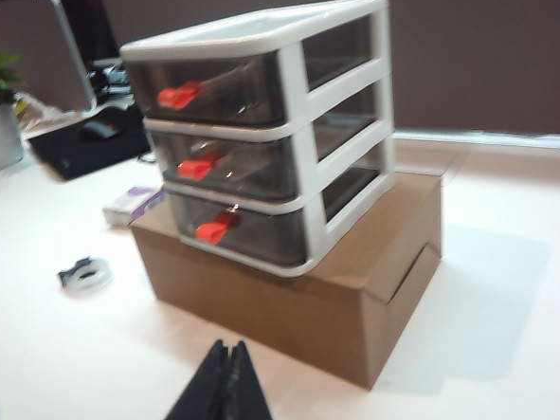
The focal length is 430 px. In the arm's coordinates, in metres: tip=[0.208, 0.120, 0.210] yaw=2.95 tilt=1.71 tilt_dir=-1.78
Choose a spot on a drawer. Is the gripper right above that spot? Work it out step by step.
Drawer: at (266, 136)
Going straight down, the gripper lands: below the image
Gap right in the image: about 0.003 m
Gap up in the image: about 0.171 m
Image right, in the arm's axes = (cos(yaw), sin(yaw)) = (cos(2.95), sin(2.95)) = (-0.982, 0.190)
Image up, in the arm's axes = (-sin(yaw), cos(yaw)) = (-0.190, -0.982)
Move = gap right * image right + gap up * image up = 0.003 * (-0.982, 0.190) + 0.171 * (-0.190, -0.982) = (-0.035, -0.167) m
New position = tip + move = (0.208, 0.120) + (-0.035, -0.167) = (0.173, -0.047) m
Distance to move = sqrt((-0.035)^2 + (-0.167)^2) = 0.171 m
Lined up (within 0.02 m)? 0.171 >= 0.02, so no
